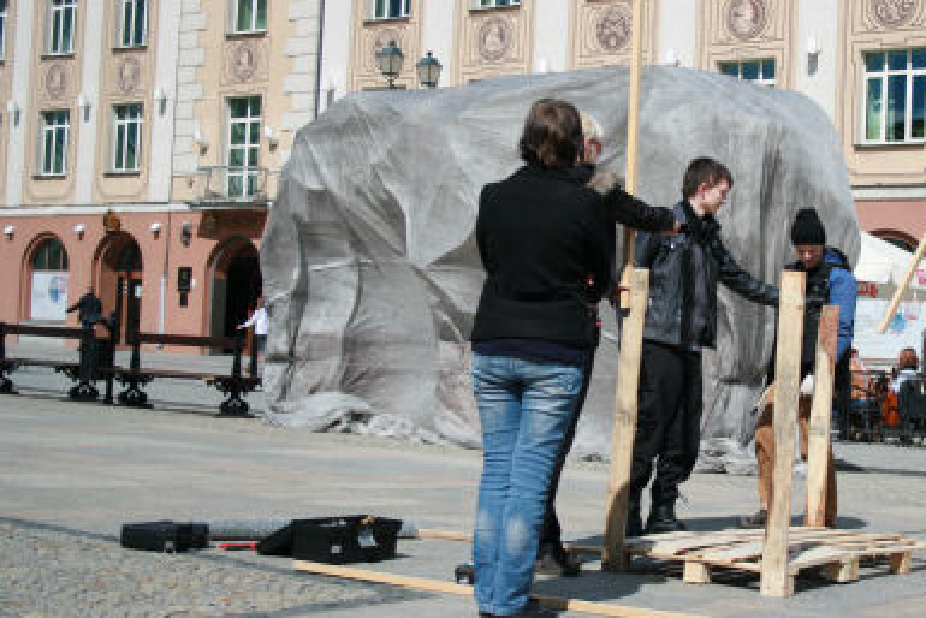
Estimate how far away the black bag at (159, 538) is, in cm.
615.6
